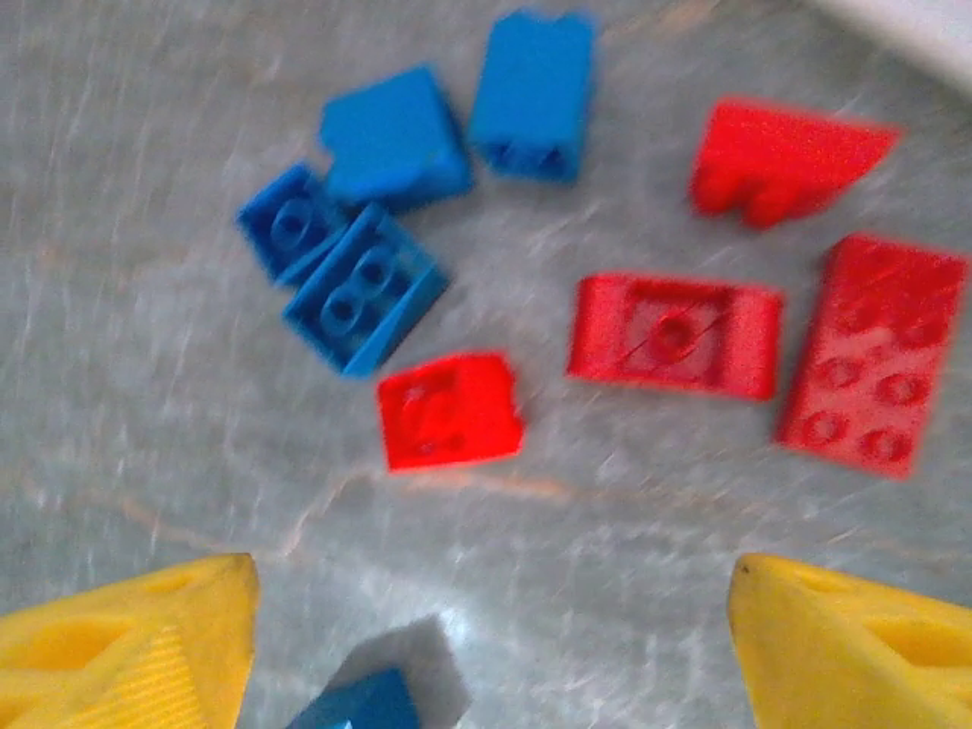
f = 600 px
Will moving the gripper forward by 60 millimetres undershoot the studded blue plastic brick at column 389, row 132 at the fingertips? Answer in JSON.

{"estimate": true}

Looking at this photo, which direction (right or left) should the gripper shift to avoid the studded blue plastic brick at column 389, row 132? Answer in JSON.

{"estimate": "right"}

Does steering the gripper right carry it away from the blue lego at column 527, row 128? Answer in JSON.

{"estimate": false}

